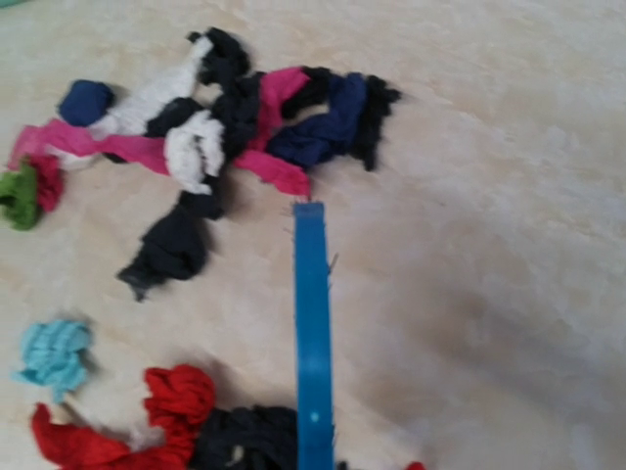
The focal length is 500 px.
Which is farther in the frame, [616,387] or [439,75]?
[439,75]

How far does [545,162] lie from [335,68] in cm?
15.3

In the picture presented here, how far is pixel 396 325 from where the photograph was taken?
0.831 ft

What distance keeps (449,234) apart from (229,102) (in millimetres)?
151

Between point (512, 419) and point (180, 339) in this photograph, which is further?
point (180, 339)

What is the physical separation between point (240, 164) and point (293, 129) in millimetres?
44

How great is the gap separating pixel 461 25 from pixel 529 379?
0.829ft

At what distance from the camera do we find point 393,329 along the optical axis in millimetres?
253

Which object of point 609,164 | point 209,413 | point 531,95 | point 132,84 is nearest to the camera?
point 209,413

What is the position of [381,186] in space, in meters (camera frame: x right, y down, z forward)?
(0.043, -0.029, 0.290)

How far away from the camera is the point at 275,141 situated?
296 mm

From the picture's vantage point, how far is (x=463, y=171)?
28.9 cm

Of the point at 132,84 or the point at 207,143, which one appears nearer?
the point at 207,143

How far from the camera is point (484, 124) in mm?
303

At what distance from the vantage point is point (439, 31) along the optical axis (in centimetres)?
34.3

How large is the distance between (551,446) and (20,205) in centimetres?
33.2

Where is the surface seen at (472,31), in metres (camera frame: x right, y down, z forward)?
(0.121, -0.149, 0.341)

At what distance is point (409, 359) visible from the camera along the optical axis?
0.803 feet

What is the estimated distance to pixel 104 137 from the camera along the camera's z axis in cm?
30.8

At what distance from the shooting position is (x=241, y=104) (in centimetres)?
28.4

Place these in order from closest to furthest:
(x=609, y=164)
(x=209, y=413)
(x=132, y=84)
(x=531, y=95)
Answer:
1. (x=209, y=413)
2. (x=609, y=164)
3. (x=531, y=95)
4. (x=132, y=84)

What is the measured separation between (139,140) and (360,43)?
169 mm

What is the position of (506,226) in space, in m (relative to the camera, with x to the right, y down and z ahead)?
(0.112, -0.005, 0.271)
